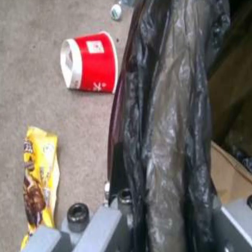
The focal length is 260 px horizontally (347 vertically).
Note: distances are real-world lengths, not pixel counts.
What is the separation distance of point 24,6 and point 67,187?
552 millimetres

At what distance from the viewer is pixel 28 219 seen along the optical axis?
427 millimetres

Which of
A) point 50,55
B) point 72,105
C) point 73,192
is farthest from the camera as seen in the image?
point 50,55

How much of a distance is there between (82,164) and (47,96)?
6.92 inches

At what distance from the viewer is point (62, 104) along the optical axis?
613 mm

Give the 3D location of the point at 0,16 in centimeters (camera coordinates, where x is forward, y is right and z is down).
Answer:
(78.9, -38.1, -25.1)

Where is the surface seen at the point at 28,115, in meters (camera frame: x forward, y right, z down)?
(0.582, -0.220, -0.018)

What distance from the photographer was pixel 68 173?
516 millimetres

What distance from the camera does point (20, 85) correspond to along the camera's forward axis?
63.1 centimetres

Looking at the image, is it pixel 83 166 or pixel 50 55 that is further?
pixel 50 55

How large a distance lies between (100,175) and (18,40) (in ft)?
1.39

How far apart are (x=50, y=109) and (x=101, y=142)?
0.460ft

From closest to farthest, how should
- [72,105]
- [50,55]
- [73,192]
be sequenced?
[73,192] → [72,105] → [50,55]

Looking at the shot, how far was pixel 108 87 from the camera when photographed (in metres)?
0.62

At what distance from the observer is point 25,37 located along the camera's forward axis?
0.74 metres

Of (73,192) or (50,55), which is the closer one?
(73,192)

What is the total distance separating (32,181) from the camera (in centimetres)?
45.9

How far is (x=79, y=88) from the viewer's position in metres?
0.61

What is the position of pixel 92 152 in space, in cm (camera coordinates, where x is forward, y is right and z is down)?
(54.3, -7.0, 4.2)

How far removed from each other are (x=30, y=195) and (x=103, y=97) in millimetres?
261

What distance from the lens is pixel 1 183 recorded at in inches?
19.22

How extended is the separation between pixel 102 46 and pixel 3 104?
25.1cm
